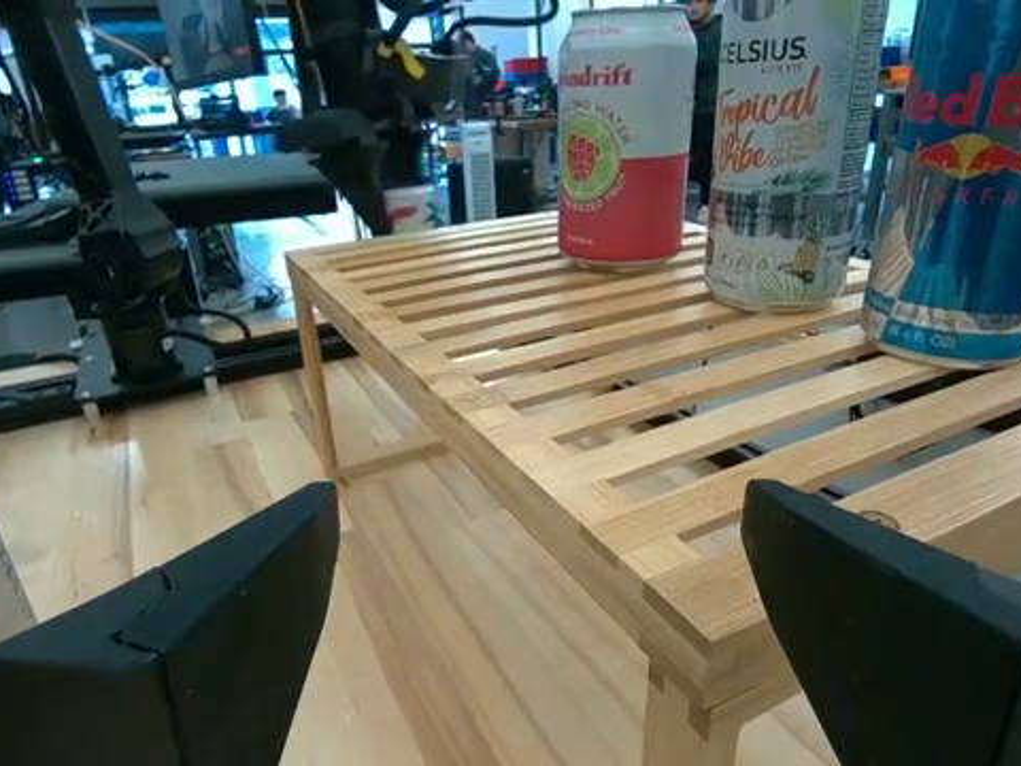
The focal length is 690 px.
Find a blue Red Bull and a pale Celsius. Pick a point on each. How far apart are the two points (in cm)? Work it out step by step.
Blue Red Bull: pixel (994, 173), depth ~ 19.5 cm
Pale Celsius: pixel (788, 147), depth ~ 25.1 cm
Offset across the image ~ 4.4 cm
Depth offset = 25.1 - 19.5 = 5.6 cm
Straight-line distance = sqrt(offset across the image**2 + depth offset**2) = sqrt(4.4**2 + 5.6**2) = 7.1 cm
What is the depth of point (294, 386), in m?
0.676
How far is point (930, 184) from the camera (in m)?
0.207
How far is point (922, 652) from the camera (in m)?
0.069
